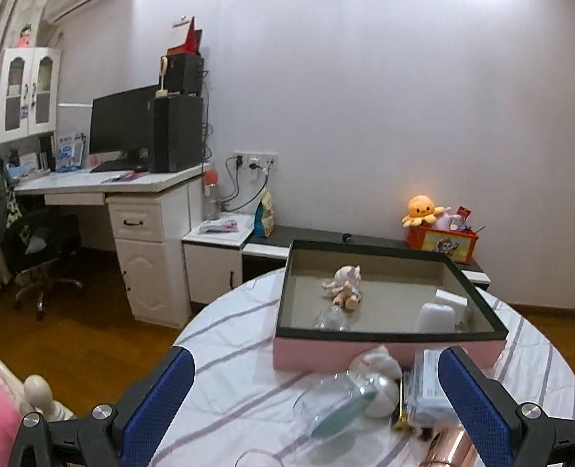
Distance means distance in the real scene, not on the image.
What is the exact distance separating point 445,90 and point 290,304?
143.9cm

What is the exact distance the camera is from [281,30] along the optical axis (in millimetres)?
1290

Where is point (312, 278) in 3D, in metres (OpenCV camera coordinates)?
(0.041, 0.075, 0.483)

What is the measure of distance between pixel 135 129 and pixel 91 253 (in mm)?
1185

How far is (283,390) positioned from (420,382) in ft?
0.450

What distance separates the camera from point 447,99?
4.121 ft

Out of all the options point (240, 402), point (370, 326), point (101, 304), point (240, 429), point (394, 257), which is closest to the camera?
point (240, 429)

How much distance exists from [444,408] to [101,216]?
2276mm

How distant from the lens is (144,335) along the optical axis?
4.259 feet

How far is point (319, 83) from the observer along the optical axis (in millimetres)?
1363

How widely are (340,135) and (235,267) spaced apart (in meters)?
0.839

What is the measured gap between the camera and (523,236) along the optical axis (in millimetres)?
1384

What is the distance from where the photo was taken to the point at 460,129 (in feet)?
4.248

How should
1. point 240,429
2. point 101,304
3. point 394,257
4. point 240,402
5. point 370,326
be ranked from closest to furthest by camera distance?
point 240,429, point 240,402, point 370,326, point 394,257, point 101,304

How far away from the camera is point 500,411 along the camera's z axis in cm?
5.5

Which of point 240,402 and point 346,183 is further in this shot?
point 346,183

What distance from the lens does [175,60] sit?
1156 millimetres

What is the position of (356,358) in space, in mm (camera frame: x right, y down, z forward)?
(70, 129, 280)

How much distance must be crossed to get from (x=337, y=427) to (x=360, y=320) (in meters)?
0.194

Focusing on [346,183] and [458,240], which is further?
[346,183]

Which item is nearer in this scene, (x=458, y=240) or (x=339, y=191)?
(x=458, y=240)

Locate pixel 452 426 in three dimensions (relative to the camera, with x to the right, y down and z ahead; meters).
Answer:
(0.146, 0.171, 0.191)

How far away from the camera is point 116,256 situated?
1995 millimetres
